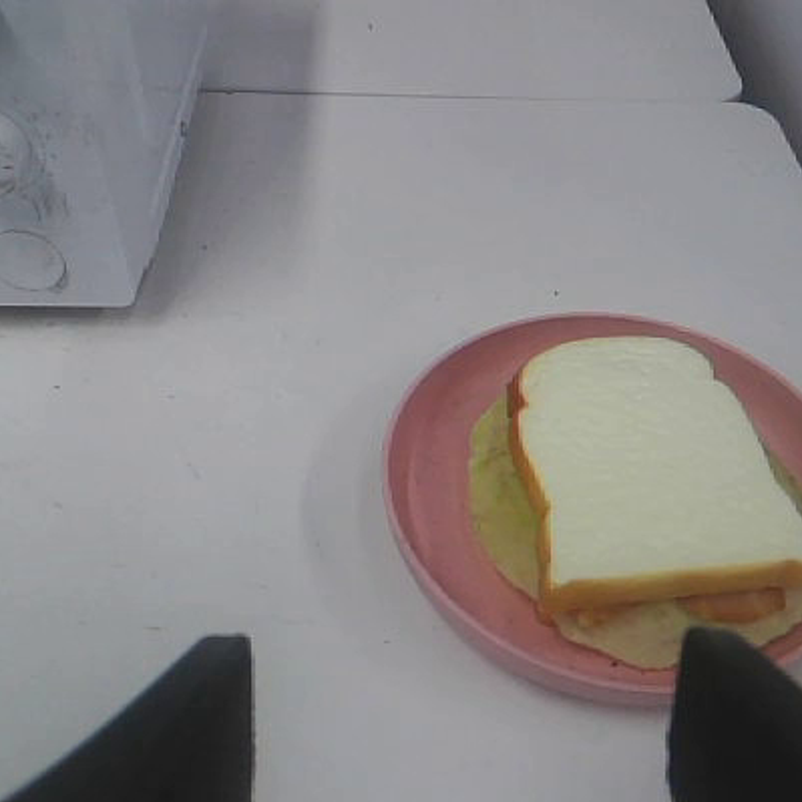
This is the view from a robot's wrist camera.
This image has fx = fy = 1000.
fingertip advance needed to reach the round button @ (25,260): 389 millimetres
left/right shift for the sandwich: 73 millimetres right
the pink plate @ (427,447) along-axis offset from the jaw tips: 326 millimetres
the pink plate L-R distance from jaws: 10 millimetres left
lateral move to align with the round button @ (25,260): 203 millimetres left
